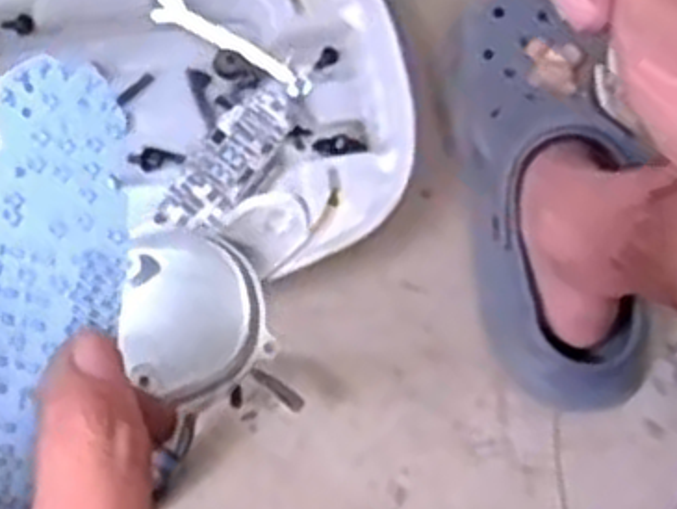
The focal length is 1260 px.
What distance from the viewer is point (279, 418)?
0.754m

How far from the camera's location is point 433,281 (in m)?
0.792

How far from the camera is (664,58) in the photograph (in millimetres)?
220

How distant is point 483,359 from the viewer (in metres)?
0.782

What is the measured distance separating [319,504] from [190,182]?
0.208m

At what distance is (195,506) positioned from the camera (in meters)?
0.736

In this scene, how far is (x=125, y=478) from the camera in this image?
21.6cm

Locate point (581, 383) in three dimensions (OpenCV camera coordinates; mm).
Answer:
(138, 74, 752)

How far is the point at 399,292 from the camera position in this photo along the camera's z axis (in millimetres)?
778

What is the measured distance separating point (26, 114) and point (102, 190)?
22mm

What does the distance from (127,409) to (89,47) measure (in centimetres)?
61.1

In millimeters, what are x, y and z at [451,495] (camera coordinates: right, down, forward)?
(65, 140, 750)

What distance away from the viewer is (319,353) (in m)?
0.757

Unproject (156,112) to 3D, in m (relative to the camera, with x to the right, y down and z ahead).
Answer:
(-0.116, -0.091, 0.802)

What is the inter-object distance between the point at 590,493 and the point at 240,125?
0.985ft

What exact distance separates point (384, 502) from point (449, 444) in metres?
0.052

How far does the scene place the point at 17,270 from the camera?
0.790 ft

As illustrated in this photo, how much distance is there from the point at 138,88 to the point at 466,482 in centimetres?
31.8
